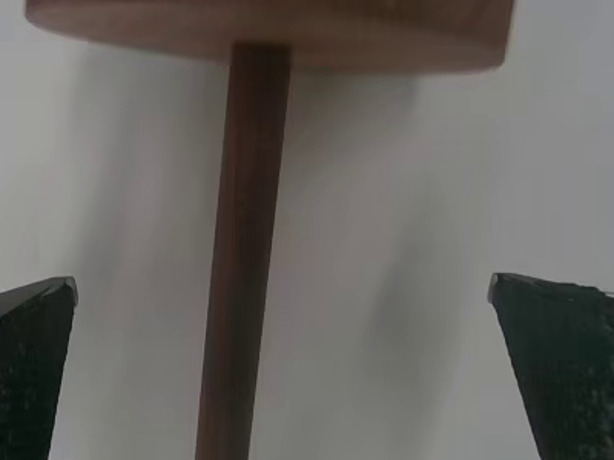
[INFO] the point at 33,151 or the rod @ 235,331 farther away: The point at 33,151
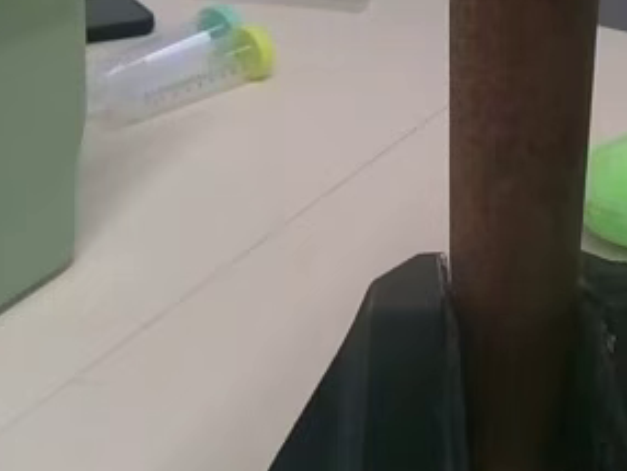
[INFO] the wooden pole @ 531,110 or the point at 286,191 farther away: The point at 286,191
